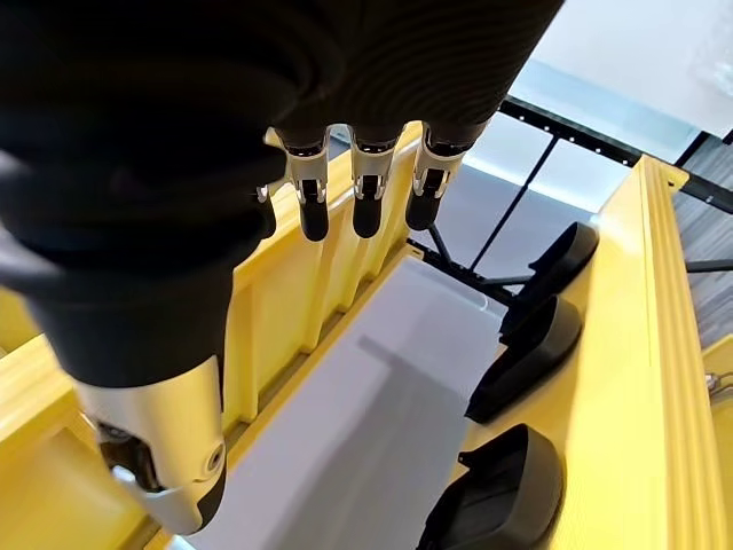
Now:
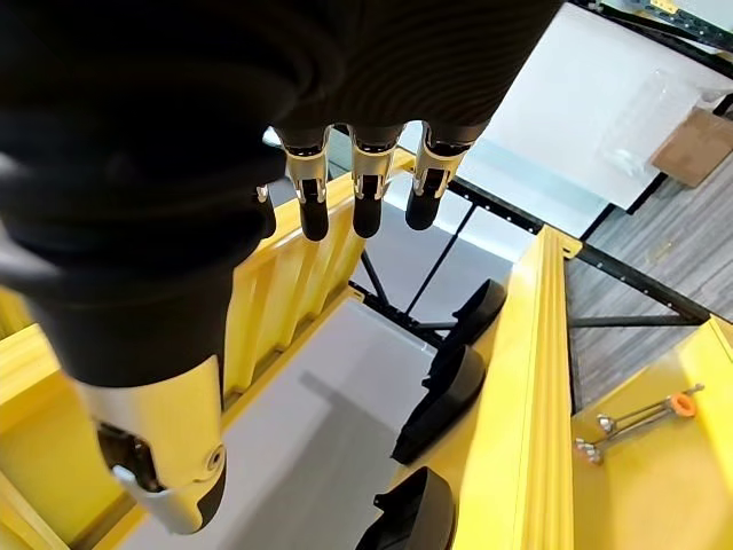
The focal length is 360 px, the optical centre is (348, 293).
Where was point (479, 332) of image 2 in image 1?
[565, 283]
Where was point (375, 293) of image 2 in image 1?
[435, 250]
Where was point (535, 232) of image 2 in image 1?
[631, 164]
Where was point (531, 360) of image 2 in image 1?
[650, 305]
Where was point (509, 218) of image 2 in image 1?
[598, 150]
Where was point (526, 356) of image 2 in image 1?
[640, 302]
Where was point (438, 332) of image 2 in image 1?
[507, 288]
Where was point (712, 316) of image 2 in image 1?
out of view
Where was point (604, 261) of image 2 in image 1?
[714, 194]
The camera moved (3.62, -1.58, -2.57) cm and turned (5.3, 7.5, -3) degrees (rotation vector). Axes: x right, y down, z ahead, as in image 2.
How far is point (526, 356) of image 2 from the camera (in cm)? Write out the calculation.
Match in image 1: (640, 302)
Lens distortion: small
Without the rotation = (640, 302) rotated by (-5.3, -7.5, 3) degrees = (569, 346)
Disparity in x = 569 - 526 = 43 px
Pixels from centre = 569 - 348 = 221 px
Depth = (focal length × move right - pixels from centre × move ahead) / disparity = (360 × 3.62 - 221 × (-2.57)) / 43 = (1303.2 - (-567.97)) / 43 = 1871.17 / 43 = 43.5 cm
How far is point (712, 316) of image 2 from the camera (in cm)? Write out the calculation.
Match in image 1: out of view, so can't triangulate
Depth ≈ 69.5 cm
